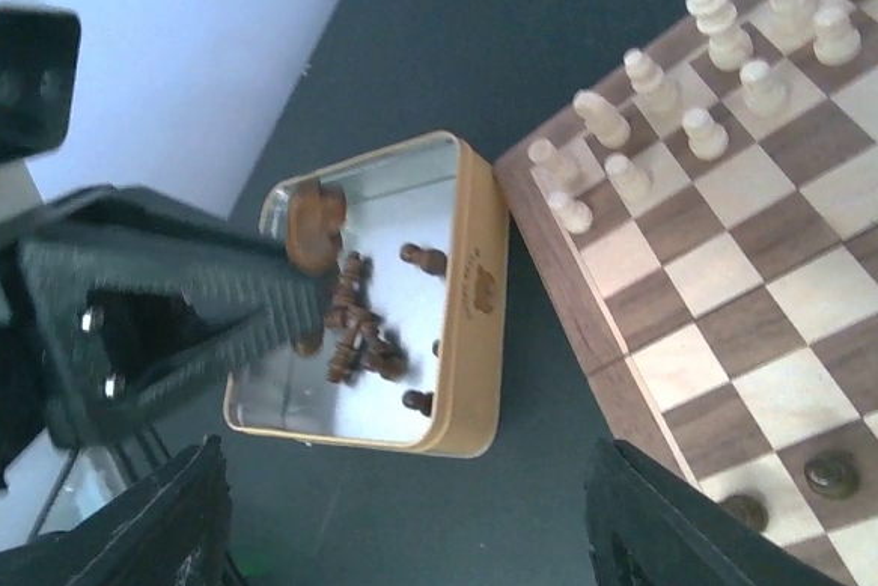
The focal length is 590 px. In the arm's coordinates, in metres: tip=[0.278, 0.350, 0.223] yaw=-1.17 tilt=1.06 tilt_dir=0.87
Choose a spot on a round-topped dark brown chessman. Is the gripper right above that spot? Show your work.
Round-topped dark brown chessman: pixel (749, 509)
Spot straight below the gripper: (729, 515)
Offset right in the picture ≈ 0.014 m
Offset up in the picture ≈ 0.000 m
Picture right, in the arm's axes = (cos(yaw), sin(yaw)) = (cos(-1.17), sin(-1.17)) = (0.390, -0.921)
Picture up, in the arm's axes = (-sin(yaw), cos(yaw)) = (0.921, 0.390)
Move = offset right × picture right + offset up × picture up = 0.014 × (0.390, -0.921) + 0.000 × (0.921, 0.390) = (0.005, -0.013) m
Target = tip + move = (0.278, 0.350) + (0.005, -0.013) = (0.283, 0.337) m
Length of the move = √(0.005² + (-0.013)²) = 0.014 m
Lined up (within 0.02 m)? 0.014 < 0.02, so yes
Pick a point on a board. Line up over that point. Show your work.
Board: pixel (716, 303)
Spot straight below the gripper: (729, 515)
Offset right in the picture ≈ 0.018 m (measured parallel to the ground, though from here the point appears left of the landing spot)
Offset up in the picture ≈ 0.083 m
Picture right, in the arm's axes = (cos(yaw), sin(yaw)) = (cos(-1.17), sin(-1.17)) = (0.390, -0.921)
Picture up, in the arm's axes = (-sin(yaw), cos(yaw)) = (0.921, 0.390)
Move = offset right × picture right + offset up × picture up = 0.018 × (0.390, -0.921) + 0.083 × (0.921, 0.390) = (0.083, 0.016) m
Target = tip + move = (0.278, 0.350) + (0.083, 0.016) = (0.361, 0.366) m
Length of the move = √(0.083² + 0.016²) = 0.085 m
Lined up to begin with (within 0.02 m)? 0.085 ≥ 0.02, so no
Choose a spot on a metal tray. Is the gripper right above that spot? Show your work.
Metal tray: pixel (401, 193)
Spot straight below the gripper: (729, 515)
Offset right in the picture ≈ -0.170 m
Offset up in the picture ≈ 0.222 m
Picture right, in the arm's axes = (cos(yaw), sin(yaw)) = (cos(-1.17), sin(-1.17)) = (0.390, -0.921)
Picture up, in the arm's axes = (-sin(yaw), cos(yaw)) = (0.921, 0.390)
Move = offset right × picture right + offset up × picture up = -0.170 × (0.390, -0.921) + 0.222 × (0.921, 0.390) = (0.138, 0.243) m
Target = tip + move = (0.278, 0.350) + (0.138, 0.243) = (0.416, 0.593) m
Length of the move = √(0.138² + 0.243²) = 0.279 m
Lined up (within 0.02 m)? 0.279 ≥ 0.02, so no
